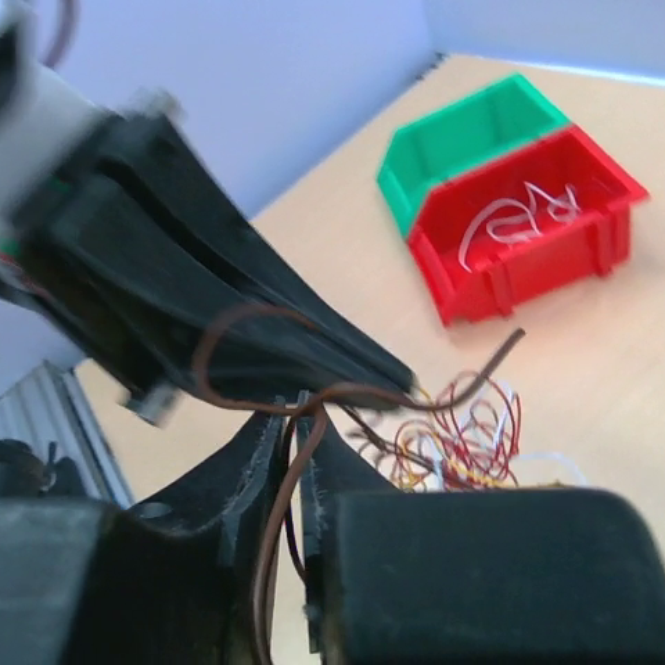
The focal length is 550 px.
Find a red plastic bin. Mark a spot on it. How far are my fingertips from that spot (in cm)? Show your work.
Where the fingertips would meet: pixel (292, 407), depth ≈ 14.9 cm
Red plastic bin: pixel (507, 276), depth ≈ 45.0 cm
Forward = object depth - fingertip depth = 45.0 - 14.9 = 30.1 cm
Right of the fingertips ≈ 16.7 cm
Down from the fingertips ≈ -6.9 cm
Straight-line distance = √(forward² + right² + down²) = √(30.1² + 16.7² + (-6.9)²) = 35.1 cm
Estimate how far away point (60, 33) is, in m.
0.566
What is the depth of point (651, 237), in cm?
48.0
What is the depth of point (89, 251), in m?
0.150
